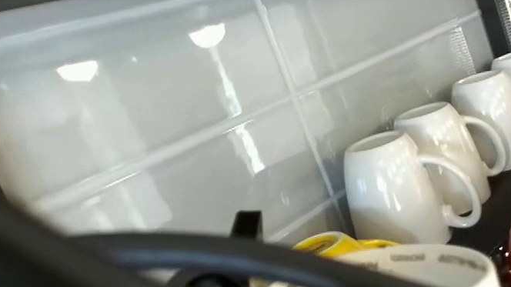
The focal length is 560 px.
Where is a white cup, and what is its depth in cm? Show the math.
Pixel: (399, 212)
Edges: (346, 188), (473, 185)
Size in the image = sqrt((473 - 346)^2 + (188 - 185)^2) = 127 px
True size ≈ 10.8 cm
Depth = focal length * true size / size in the image = 560 * 10.8 / 127 = 47.6 cm
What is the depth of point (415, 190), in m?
0.481
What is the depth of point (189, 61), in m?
0.447
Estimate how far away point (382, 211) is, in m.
0.480
